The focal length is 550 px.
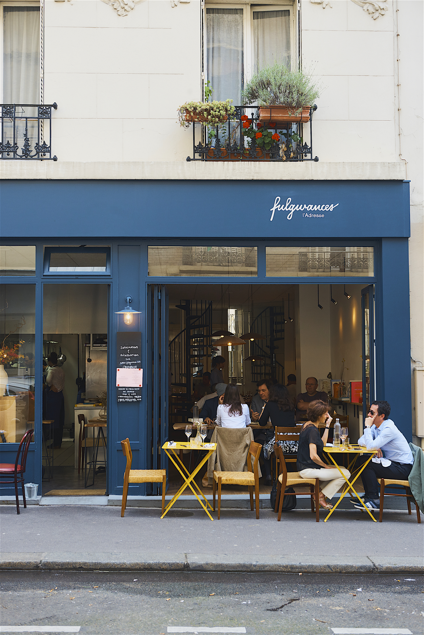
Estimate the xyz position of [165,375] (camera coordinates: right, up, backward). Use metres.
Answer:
(-0.66, -0.81, -7.76)

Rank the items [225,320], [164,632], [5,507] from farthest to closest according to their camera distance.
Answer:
[225,320] > [5,507] > [164,632]

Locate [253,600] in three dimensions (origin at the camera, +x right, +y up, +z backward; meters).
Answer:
(0.33, -2.26, -4.43)

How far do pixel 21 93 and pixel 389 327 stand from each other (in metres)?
6.02

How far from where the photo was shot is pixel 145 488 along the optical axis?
7.28m

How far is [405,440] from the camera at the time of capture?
6.73 m

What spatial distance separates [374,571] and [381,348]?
10.4 feet

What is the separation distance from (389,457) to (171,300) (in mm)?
9170

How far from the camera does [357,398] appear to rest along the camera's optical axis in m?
10.0

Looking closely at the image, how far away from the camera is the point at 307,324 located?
44.1 feet

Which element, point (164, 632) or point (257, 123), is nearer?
point (164, 632)

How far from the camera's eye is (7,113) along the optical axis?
7.57 meters

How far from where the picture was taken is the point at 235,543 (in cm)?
562

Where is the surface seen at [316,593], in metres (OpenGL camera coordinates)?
(0.87, -2.29, -4.60)

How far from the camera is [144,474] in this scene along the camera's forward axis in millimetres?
6672

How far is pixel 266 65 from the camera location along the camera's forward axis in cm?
787

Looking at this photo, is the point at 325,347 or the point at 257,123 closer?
the point at 257,123

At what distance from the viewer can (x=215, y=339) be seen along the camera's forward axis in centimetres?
1551

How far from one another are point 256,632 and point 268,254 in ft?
15.8

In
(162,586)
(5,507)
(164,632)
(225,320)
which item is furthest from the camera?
(225,320)

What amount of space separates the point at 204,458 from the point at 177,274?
2459 mm

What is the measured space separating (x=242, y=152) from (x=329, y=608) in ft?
18.3

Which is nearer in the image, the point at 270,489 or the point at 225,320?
the point at 270,489
